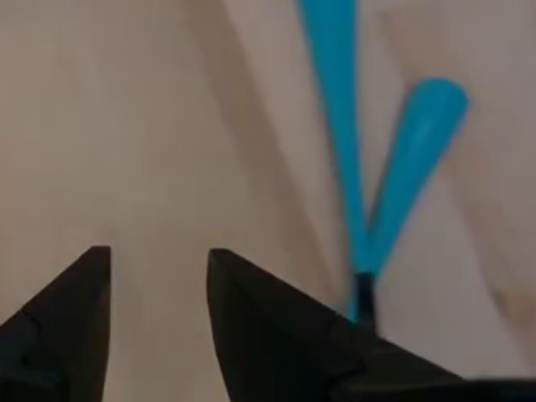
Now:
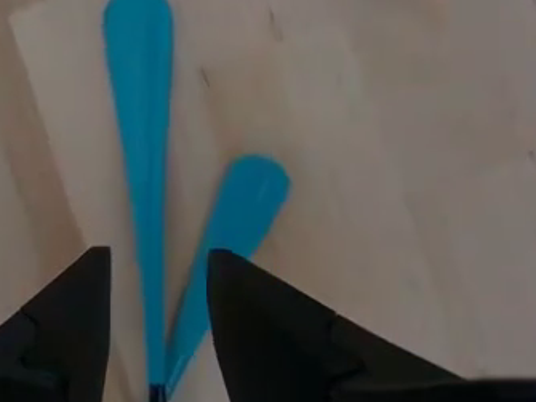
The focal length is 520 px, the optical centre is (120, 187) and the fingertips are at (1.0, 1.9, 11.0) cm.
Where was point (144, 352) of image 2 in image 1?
[346, 237]
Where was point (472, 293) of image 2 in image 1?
out of view
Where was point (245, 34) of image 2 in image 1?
out of view
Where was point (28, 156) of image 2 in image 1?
[235, 85]
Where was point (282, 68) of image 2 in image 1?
[451, 8]
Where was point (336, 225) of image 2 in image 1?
[512, 134]
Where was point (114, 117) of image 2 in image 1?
[308, 53]
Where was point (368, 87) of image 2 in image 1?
[529, 20]
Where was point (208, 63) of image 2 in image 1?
[387, 7]
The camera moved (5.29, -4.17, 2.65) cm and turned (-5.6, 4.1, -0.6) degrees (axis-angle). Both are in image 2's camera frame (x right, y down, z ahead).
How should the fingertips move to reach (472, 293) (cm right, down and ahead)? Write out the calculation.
Match in image 1: out of view, so can't triangulate
Depth by eye ≈ 14.1 cm
Right of the camera ≈ 9.7 cm
Down from the camera ≈ 2.9 cm
Offset = (right, down, depth) - fingertips = (9.7, 2.9, 14.1) - (1.0, 1.9, 11.0) = (8.7, 1.0, 3.1) cm
Between the fingers? no
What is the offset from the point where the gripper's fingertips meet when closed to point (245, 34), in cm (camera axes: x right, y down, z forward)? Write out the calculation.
Match in image 1: out of view, so can't triangulate
Depth by eye ≈ 14.4 cm
Right of the camera = (x - centre x) * depth / focal length = (245 - 120) * 14.4 / 520 = 3.5 cm
Down from the camera = (y - centre y) * depth / focal length = (34 - 187) * 14.4 / 520 = -4.2 cm
Offset = (right, down, depth) - fingertips = (3.5, -4.2, 14.4) - (1.0, 1.9, 11.0) = (2.5, -6.1, 3.4) cm
Between the fingers? no
